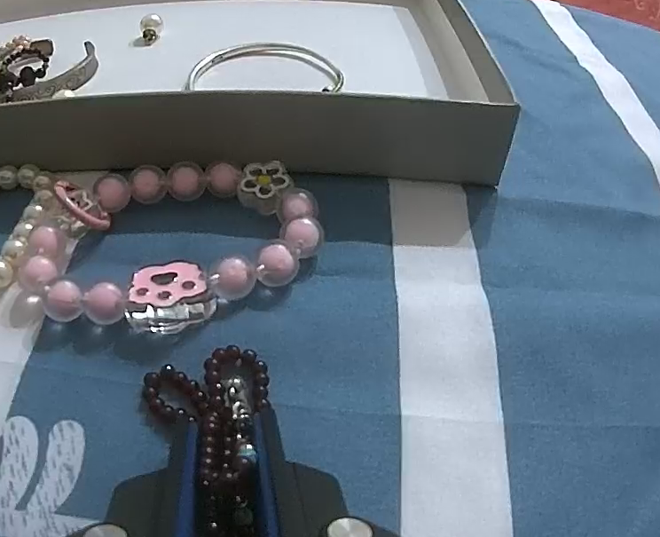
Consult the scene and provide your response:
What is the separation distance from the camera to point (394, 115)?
0.175 meters

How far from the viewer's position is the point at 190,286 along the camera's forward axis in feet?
0.485

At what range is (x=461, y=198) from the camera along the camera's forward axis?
19.4 centimetres

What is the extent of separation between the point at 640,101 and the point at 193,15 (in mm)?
269

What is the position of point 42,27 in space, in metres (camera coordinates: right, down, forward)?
(-0.180, -0.163, 0.296)

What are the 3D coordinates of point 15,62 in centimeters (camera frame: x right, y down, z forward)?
(-16.6, -11.7, 24.8)

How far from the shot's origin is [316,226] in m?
0.164

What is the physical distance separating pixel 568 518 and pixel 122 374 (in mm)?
123

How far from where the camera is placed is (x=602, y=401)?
0.140 m

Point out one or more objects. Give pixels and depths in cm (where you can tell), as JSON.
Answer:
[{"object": "dark red bead bracelet", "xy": [223, 433]}, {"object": "pink bead bracelet", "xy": [175, 247]}, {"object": "grey tray", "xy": [139, 140], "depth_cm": 18.0}]

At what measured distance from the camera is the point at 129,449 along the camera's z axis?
0.122m

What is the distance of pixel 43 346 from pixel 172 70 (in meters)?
0.162

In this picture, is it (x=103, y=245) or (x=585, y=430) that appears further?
(x=103, y=245)

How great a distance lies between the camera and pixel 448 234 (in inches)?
7.10

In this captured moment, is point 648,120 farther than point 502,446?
Yes

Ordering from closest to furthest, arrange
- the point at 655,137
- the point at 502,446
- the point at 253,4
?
the point at 502,446 → the point at 655,137 → the point at 253,4

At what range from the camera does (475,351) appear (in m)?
0.149

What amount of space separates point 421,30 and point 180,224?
198mm
